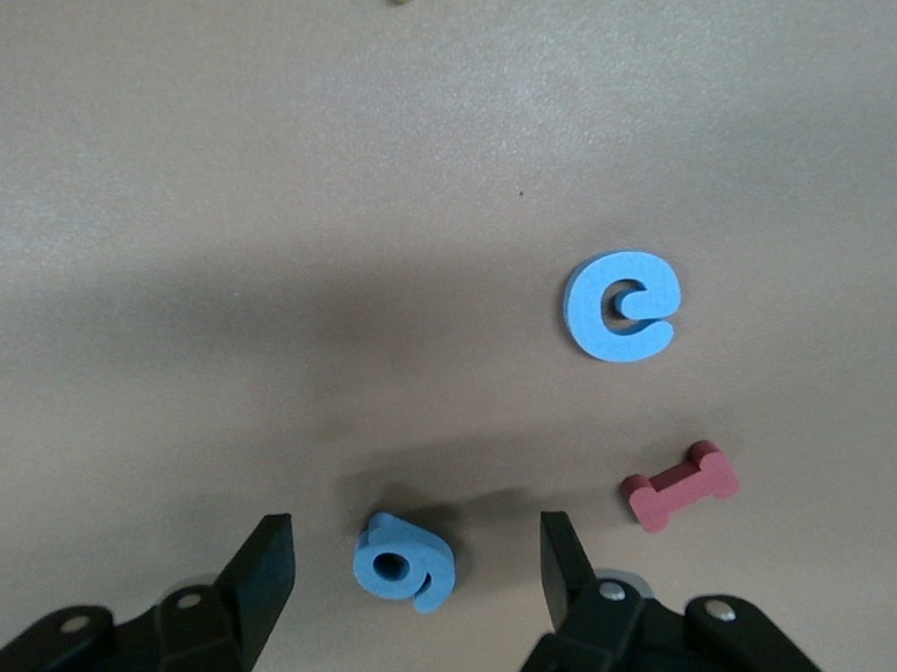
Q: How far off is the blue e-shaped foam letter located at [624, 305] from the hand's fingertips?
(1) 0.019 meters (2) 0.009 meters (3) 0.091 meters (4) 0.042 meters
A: 3
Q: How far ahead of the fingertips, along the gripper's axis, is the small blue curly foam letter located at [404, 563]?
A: 0.010 meters
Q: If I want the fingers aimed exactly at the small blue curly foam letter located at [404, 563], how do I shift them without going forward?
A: left by 0.004 meters, down by 0.015 meters
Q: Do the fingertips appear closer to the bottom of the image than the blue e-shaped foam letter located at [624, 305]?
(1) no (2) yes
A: 2
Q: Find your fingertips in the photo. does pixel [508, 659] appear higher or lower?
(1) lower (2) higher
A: 1
